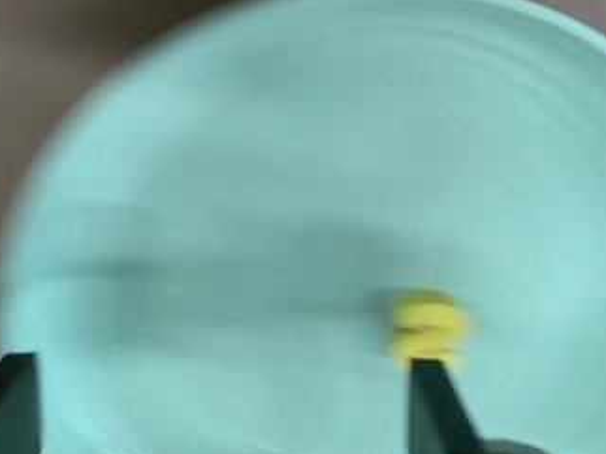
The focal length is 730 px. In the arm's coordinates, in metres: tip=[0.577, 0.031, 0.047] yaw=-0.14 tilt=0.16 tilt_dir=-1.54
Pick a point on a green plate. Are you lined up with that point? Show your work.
Green plate: at (294, 155)
Where the gripper would land: (233, 287)
Gap right in the picture ≈ 0.017 m
Gap up in the picture ≈ 0.040 m
Picture right, in the arm's axes = (cos(yaw), sin(yaw)) = (cos(-0.14), sin(-0.14)) = (0.990, -0.140)
Picture up, in the arm's axes = (-sin(yaw), cos(yaw)) = (0.140, 0.990)
Move = gap right × picture right + gap up × picture up = 0.017 × (0.990, -0.140) + 0.040 × (0.140, 0.990) = (0.022, 0.037) m
Goal = tip + move = (0.577, 0.031) + (0.022, 0.037) = (0.599, 0.068) m
Distance to move = √(0.022² + 0.037²) = 0.043 m
Lined up (within 0.02 m)? 0.043 ≥ 0.02, so no
